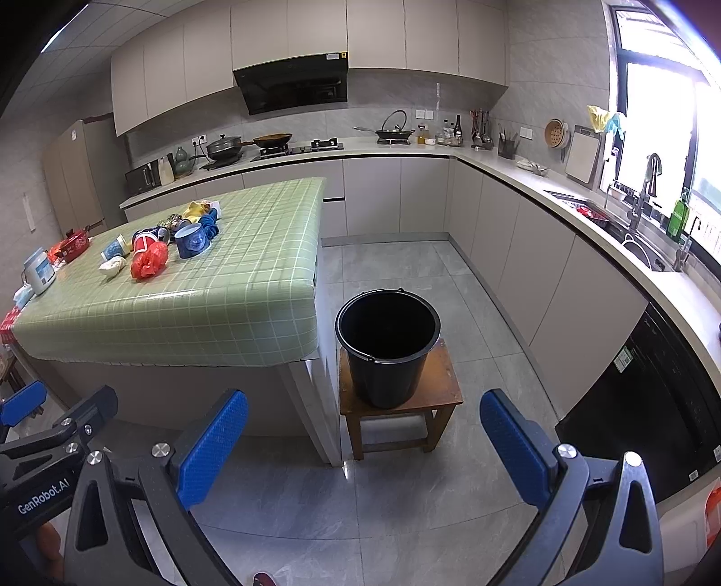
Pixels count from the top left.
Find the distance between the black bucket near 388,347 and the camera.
79.8 centimeters
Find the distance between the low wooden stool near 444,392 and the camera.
75.7 centimeters
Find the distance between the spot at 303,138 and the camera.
215.6 centimeters
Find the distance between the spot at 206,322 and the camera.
41.8 centimeters
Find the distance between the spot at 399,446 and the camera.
102.1 centimeters
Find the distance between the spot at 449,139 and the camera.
206.1 centimeters
